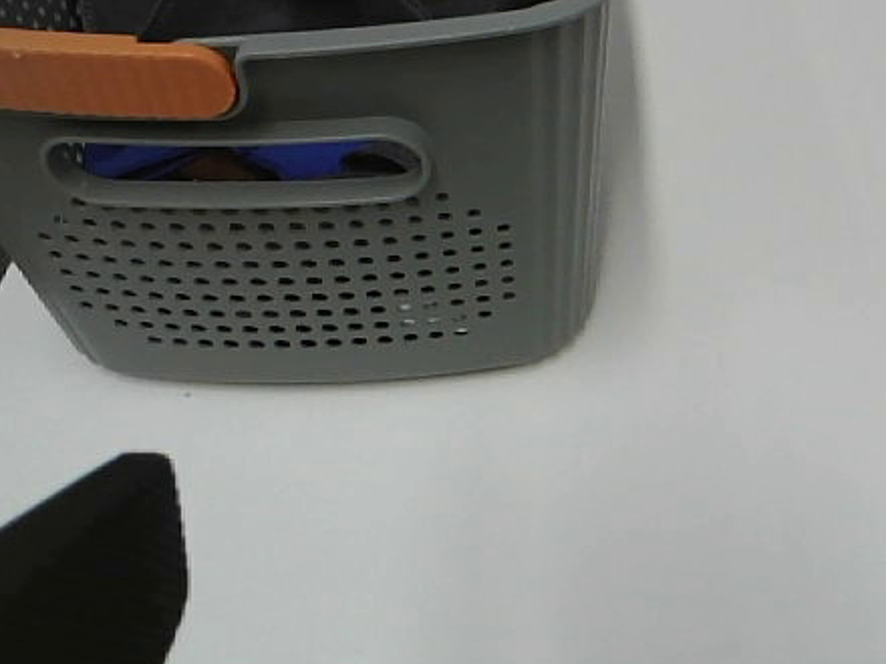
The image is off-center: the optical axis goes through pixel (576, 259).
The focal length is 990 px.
**Report the vector from the camera to the orange handle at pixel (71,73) as three numbers in cm, with axes x forward, y left, z up.**
(26.6, 13.4, 4.9)

